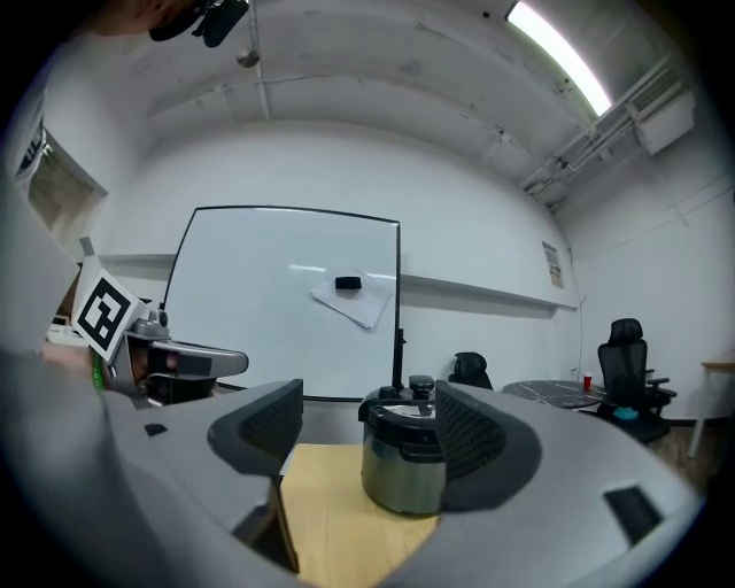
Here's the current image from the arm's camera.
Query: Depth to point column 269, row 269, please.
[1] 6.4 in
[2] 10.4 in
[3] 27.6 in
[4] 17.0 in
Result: [3]
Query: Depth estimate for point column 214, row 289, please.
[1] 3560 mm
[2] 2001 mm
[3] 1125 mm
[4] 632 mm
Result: [4]
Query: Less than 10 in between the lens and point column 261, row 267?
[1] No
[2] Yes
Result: [1]
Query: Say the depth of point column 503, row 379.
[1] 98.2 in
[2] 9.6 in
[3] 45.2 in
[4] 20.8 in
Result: [3]
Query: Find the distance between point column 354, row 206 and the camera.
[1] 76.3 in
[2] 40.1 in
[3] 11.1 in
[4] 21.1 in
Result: [2]
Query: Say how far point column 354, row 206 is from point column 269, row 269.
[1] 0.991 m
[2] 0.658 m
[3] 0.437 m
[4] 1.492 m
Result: [2]
